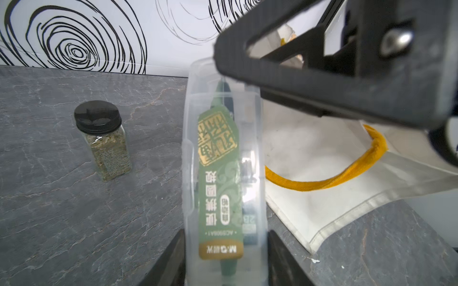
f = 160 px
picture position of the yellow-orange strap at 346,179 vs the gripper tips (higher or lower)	higher
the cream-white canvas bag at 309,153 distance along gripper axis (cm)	17.5
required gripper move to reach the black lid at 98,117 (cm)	left by 14.4, up by 3.3, forward by 11.0
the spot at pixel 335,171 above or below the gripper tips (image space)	above
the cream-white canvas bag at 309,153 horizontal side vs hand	right
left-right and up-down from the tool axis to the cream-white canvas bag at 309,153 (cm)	right by 14.0, down by 4.8
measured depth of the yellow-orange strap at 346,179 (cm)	19.1
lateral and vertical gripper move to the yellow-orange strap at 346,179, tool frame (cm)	right by 14.2, down by 3.3
